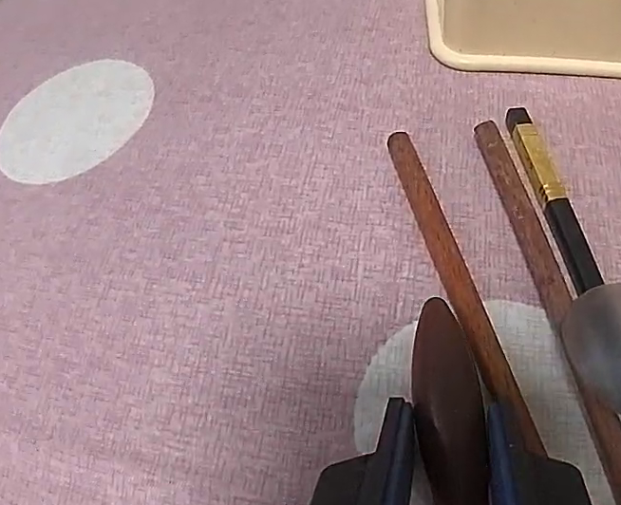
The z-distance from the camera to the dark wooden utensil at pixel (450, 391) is 11.5 cm.
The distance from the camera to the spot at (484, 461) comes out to 10.6 cm.
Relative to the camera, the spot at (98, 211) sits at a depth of 17.9 cm.
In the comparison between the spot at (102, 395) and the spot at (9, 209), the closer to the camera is the spot at (102, 395).
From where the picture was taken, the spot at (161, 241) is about 16.8 cm away.
